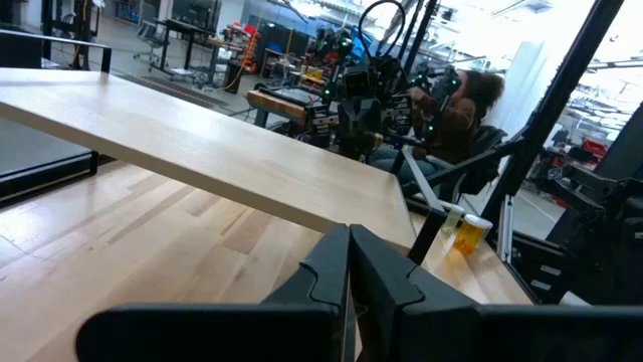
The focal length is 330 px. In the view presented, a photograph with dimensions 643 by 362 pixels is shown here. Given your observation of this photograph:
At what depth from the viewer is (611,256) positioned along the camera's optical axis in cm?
70.5

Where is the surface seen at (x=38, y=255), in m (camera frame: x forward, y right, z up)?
(0.309, -0.274, -0.069)

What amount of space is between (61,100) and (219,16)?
4738mm

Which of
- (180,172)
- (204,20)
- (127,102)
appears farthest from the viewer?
(204,20)

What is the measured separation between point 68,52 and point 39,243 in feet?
15.130

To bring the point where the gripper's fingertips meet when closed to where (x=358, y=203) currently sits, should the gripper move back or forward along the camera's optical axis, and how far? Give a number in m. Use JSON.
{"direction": "forward", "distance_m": 0.164}

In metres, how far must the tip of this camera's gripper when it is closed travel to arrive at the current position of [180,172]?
0.166

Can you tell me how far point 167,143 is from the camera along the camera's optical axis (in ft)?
0.849

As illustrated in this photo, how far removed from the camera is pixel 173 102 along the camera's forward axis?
0.388 m

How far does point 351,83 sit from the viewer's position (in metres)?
0.585

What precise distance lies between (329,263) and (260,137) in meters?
0.313

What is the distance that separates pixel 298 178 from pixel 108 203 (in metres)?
0.293

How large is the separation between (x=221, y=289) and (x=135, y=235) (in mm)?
129

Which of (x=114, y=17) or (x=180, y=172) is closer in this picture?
(x=180, y=172)

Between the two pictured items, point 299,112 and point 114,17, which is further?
point 114,17

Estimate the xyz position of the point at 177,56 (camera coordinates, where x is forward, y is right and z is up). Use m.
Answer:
(4.749, -2.150, 1.863)

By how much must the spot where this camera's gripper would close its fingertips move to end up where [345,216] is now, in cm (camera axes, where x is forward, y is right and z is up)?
(13.0, 0.6, -0.5)

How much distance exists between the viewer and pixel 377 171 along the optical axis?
400 millimetres

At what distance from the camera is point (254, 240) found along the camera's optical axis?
1.483ft

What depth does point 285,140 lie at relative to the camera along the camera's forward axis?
0.399 m

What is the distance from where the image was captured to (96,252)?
0.337m

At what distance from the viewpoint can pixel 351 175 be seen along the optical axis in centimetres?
34.6

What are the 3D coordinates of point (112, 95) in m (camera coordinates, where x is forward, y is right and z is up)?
(0.335, -0.220, 0.092)

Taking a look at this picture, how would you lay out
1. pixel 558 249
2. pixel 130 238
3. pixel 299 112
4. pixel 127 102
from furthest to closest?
pixel 299 112 → pixel 558 249 → pixel 130 238 → pixel 127 102

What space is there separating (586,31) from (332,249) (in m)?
0.791

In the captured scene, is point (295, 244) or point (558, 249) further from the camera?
point (558, 249)

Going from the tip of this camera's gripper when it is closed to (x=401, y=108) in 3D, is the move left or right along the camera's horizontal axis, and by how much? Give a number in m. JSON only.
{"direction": "right", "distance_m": 0.131}
